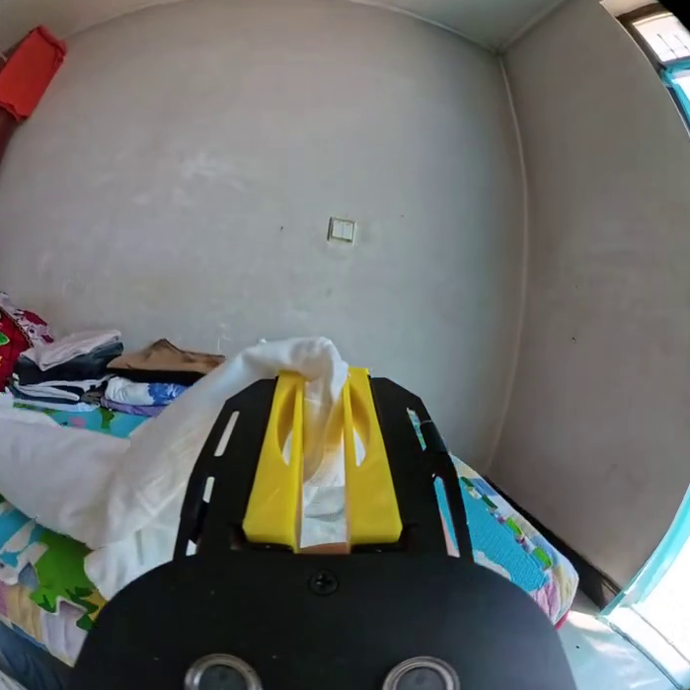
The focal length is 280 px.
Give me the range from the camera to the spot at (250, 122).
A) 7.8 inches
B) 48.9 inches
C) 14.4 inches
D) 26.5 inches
B) 48.9 inches
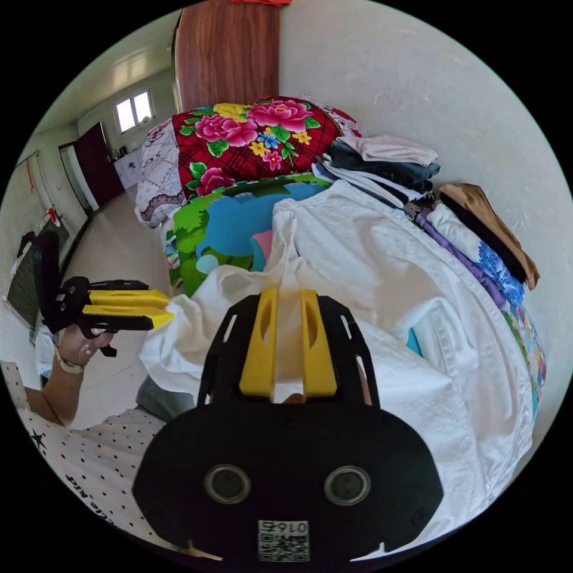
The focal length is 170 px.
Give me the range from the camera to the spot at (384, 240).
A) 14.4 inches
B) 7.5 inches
A) 14.4 inches
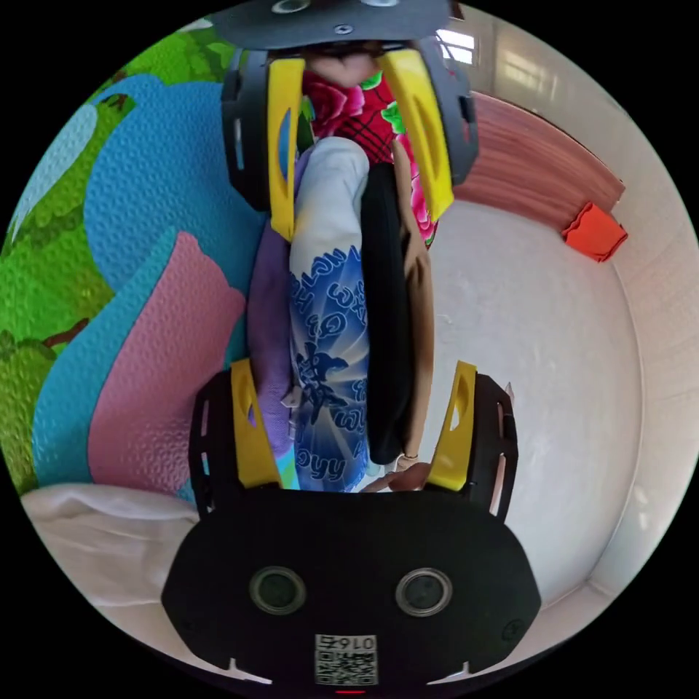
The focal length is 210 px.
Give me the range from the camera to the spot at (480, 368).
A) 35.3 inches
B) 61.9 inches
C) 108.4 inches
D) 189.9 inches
A) 35.3 inches
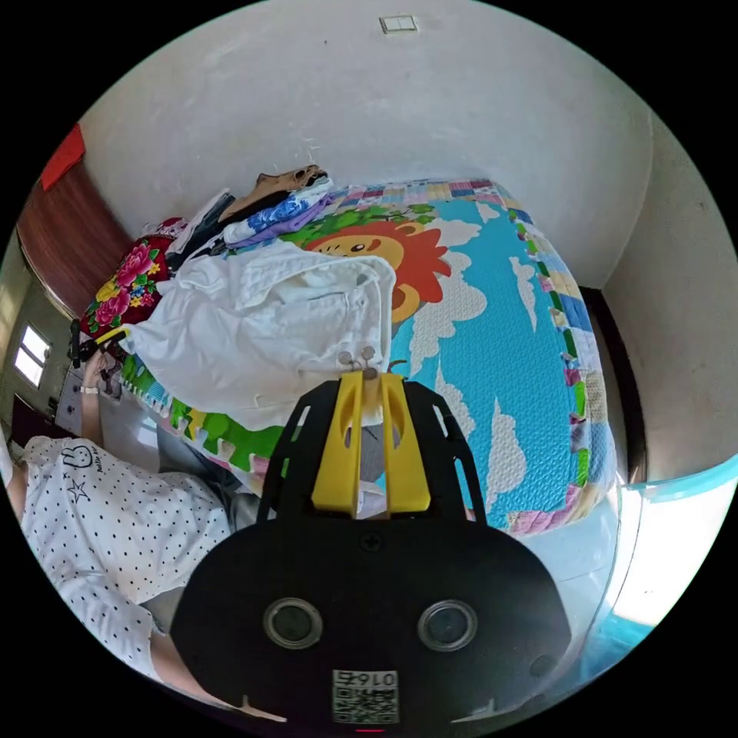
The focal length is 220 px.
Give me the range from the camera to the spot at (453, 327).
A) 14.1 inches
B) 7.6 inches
A) 14.1 inches
